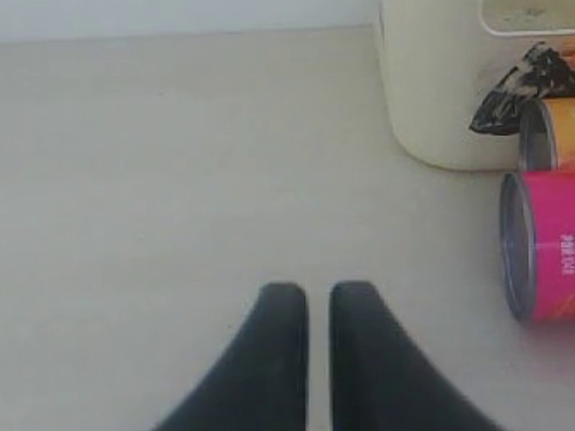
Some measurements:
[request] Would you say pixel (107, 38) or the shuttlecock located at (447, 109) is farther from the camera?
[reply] not found
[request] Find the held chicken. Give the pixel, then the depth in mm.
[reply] no held chicken visible
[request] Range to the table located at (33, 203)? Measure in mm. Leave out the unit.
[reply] 490
